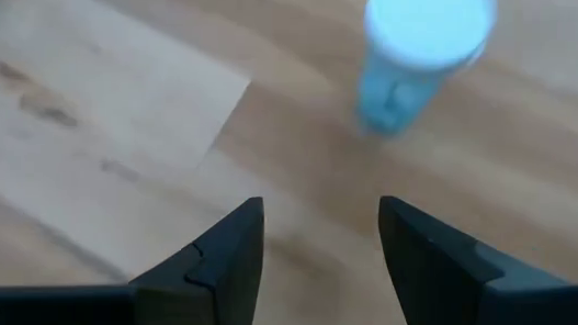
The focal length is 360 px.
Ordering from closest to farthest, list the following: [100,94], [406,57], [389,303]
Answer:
1. [406,57]
2. [389,303]
3. [100,94]

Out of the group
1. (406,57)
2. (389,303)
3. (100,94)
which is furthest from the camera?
(100,94)

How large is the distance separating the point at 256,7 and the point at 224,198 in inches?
3.22

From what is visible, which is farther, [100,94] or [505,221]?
[100,94]

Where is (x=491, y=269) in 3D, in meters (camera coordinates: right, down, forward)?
(0.036, 0.019, 0.062)

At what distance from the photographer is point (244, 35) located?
0.15m

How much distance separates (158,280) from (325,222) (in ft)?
0.26

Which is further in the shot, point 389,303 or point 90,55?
point 90,55

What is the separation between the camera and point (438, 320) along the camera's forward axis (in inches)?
2.87

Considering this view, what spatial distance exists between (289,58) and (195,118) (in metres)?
0.04

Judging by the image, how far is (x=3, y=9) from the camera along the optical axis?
16.3 centimetres

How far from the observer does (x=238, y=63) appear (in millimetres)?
146

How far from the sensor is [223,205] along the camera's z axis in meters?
0.14

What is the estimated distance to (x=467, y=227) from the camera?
0.13 m

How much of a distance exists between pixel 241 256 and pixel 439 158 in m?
0.09

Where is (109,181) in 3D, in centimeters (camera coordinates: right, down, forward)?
(-7.2, 0.8, 14.2)

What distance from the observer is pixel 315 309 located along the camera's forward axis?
126 millimetres

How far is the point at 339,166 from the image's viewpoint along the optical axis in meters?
0.13

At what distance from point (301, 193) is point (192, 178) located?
4.3cm

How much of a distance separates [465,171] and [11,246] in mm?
178

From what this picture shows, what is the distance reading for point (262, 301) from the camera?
5.05 inches

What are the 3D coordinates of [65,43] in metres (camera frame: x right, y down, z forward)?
(-0.100, -0.053, 0.156)

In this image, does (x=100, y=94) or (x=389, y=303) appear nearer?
(x=389, y=303)
